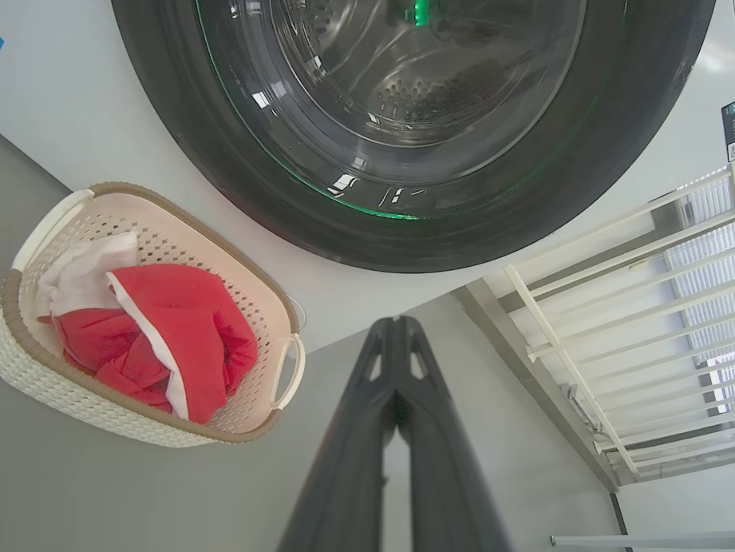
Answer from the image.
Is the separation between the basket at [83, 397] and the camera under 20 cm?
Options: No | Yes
No

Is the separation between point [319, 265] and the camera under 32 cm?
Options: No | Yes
No

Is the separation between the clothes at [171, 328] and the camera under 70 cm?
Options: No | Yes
Yes

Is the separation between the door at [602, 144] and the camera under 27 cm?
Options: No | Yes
No

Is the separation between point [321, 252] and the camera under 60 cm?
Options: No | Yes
Yes

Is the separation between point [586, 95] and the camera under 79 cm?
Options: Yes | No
Yes

